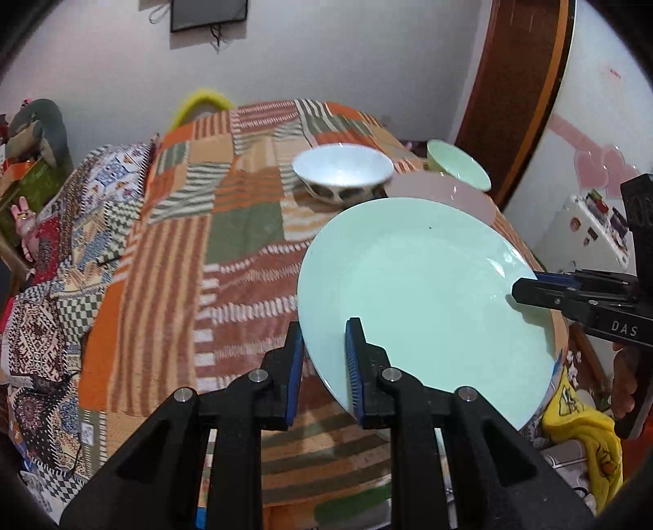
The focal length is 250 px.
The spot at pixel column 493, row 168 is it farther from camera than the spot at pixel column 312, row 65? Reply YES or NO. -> YES
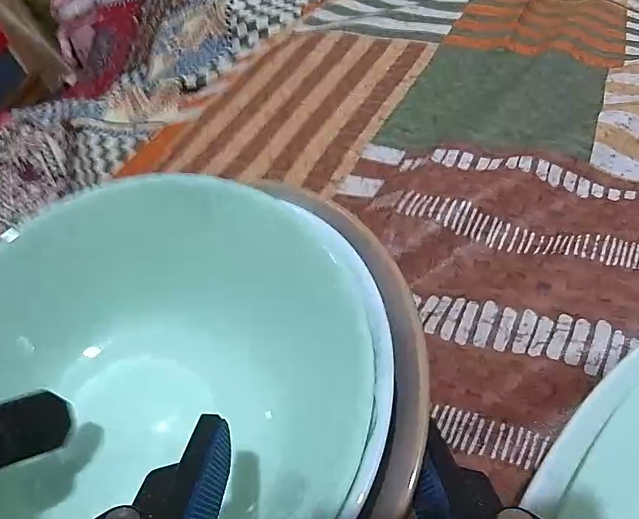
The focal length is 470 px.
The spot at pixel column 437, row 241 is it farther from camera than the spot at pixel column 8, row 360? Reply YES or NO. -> YES
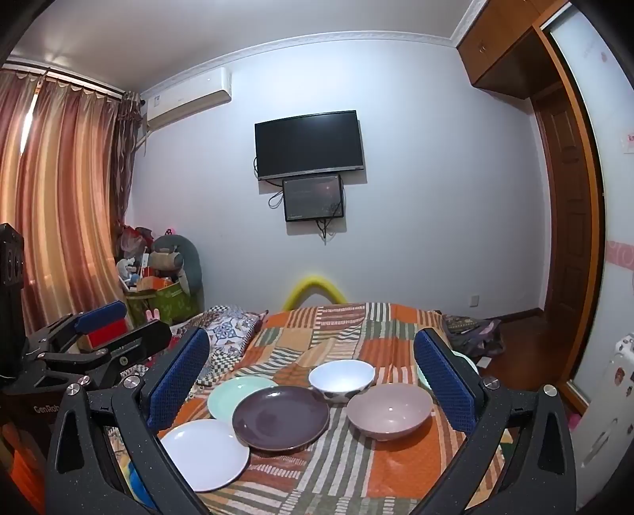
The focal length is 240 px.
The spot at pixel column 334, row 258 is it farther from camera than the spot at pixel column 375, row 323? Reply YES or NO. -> YES
